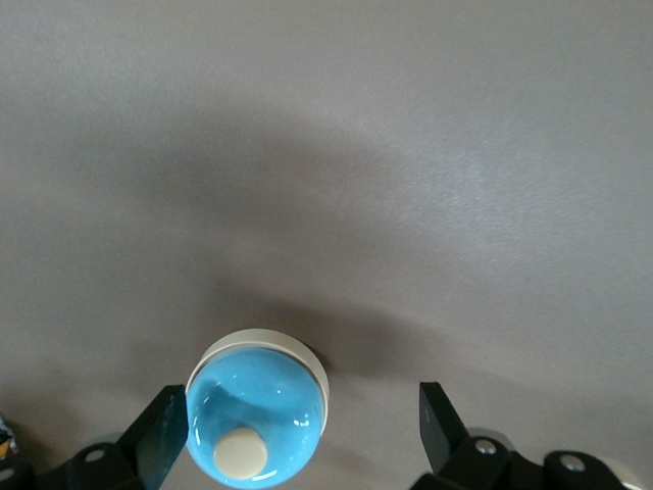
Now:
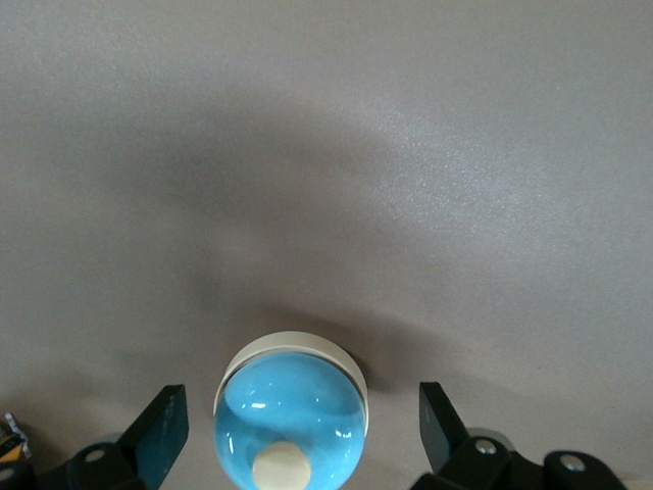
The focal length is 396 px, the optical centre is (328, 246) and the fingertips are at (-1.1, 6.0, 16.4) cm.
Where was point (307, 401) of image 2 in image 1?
[266, 392]
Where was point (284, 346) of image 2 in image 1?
[248, 342]
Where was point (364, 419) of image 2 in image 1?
[322, 408]
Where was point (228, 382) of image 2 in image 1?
[197, 374]
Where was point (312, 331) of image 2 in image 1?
[281, 327]
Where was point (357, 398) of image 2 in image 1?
[315, 389]
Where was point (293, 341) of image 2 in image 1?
[257, 337]
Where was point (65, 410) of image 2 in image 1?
[50, 408]
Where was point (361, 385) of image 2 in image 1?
[320, 377]
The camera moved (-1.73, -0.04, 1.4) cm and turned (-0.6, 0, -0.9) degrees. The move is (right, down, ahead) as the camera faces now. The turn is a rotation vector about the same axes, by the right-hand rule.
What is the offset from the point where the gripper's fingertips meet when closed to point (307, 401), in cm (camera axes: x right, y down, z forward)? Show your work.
In image 1: (266, 392)
Lens distortion: small
Corrected for the turn = (266, 392) rotated by (0.6, 0, 0.9) degrees = (264, 386)
Disparity in x = 264 − 307 = -43 px
Pixels from centre = 264 − 328 = -64 px
Depth = (focal length × move right − pixels from centre × move ahead) ÷ disparity = (396 × (-1.73) − (-64) × 1.4) ÷ (-43) = (-685.08 − (-89.6)) ÷ (-43) = -595.48 ÷ (-43) = 13.8 cm
Right of the camera = (x − centre x) × depth ÷ focal length = (307 − 328) × 13.8 ÷ 396 = -0.7 cm
Down from the camera = (y − centre y) × depth ÷ focal length = (401 − 246) × 13.8 ÷ 396 = 5.4 cm
From the fingertips = (right, down, depth) − fingertips = (-0.7, 5.4, 13.8) − (-1.1, 6.0, 16.4) = (0.4, -0.6, -2.6) cm
Between the fingers? maybe
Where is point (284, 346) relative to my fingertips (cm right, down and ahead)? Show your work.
In image 1: (248, 342)
Lens distortion: small
Corrected for the turn = (248, 342) rotated by (0.6, 0, 0.9) degrees = (247, 336)
Disparity in x = 247 − 284 = -37 px
Pixels from centre = 247 − 328 = -81 px
Depth = (focal length × move right − pixels from centre × move ahead) ÷ disparity = (396 × (-1.73) − (-81) × 1.4) ÷ (-37) = (-685.08 − (-113.4)) ÷ (-37) = -571.68 ÷ (-37) = 15.5 cm
Right of the camera = (x − centre x) × depth ÷ focal length = (284 − 328) × 15.5 ÷ 396 = -1.7 cm
Down from the camera = (y − centre y) × depth ÷ focal length = (346 − 246) × 15.5 ÷ 396 = 3.9 cm
From the fingertips = (right, down, depth) − fingertips = (-1.7, 3.9, 15.5) − (-1.1, 6.0, 16.4) = (-0.6, -2.1, -0.9) cm
Between the fingers? no
